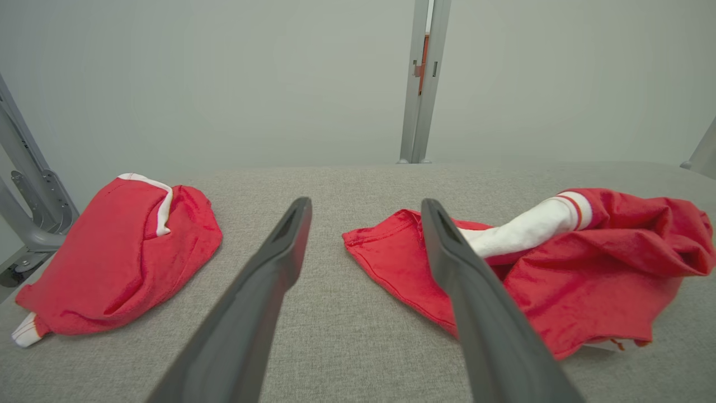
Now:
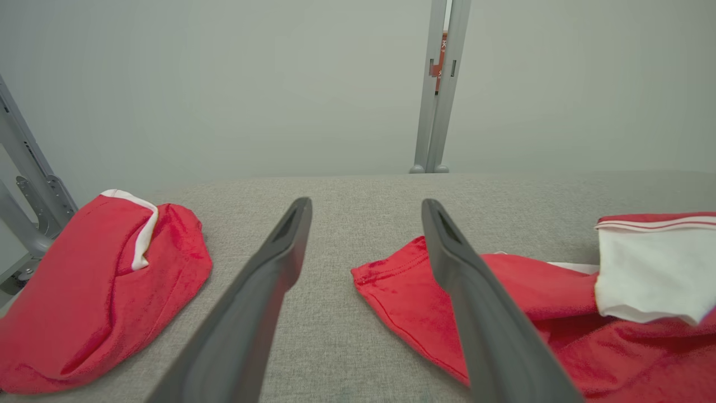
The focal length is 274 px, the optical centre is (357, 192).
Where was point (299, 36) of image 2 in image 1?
[292, 37]
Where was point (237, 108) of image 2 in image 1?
[232, 105]
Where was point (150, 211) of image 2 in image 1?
[165, 191]
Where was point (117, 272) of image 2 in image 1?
[145, 236]
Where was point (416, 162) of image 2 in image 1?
[402, 155]
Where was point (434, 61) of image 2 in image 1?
[417, 62]
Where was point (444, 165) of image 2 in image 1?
[428, 159]
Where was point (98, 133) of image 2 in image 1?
[96, 128]
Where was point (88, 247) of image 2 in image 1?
[115, 218]
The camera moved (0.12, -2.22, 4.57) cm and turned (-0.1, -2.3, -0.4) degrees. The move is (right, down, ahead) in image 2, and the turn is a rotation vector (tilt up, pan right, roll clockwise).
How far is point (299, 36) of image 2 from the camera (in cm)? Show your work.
Same point in image 1: (292, 37)
Lens distortion: small
Without the rotation = (292, 37) rotated by (0.1, 2.3, 0.4) degrees = (305, 37)
Parallax in x = 305 - 299 = 6 px, too small to triangulate
Estimated depth ≈ 57.2 cm
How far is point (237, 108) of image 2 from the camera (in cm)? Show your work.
Same point in image 1: (232, 105)
Lens distortion: small
Without the rotation = (232, 105) rotated by (0.1, 2.3, 0.4) degrees = (246, 105)
Parallax in x = 246 - 237 = 9 px, too small to triangulate
Estimated depth ≈ 64.3 cm
